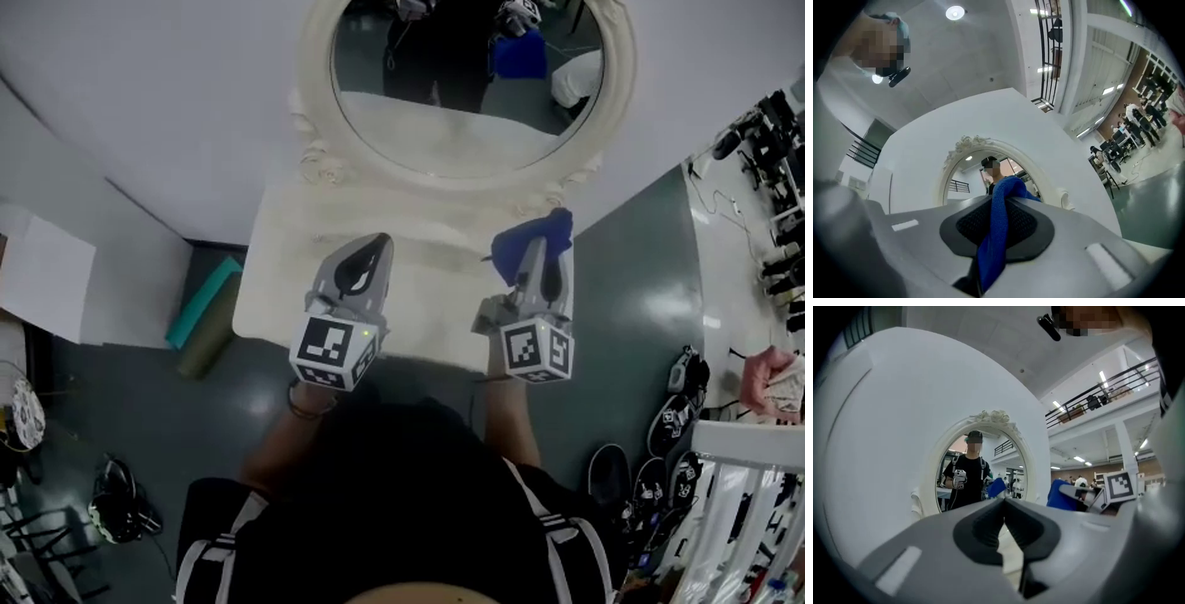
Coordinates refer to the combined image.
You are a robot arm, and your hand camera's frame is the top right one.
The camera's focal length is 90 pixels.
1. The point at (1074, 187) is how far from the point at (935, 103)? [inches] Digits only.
200.6
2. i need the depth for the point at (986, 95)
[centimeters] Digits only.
74.7
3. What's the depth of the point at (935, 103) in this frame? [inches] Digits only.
131.7
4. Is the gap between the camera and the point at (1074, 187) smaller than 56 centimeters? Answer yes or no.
yes
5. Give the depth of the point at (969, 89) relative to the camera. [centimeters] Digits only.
351.8
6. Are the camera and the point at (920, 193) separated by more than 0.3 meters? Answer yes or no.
yes
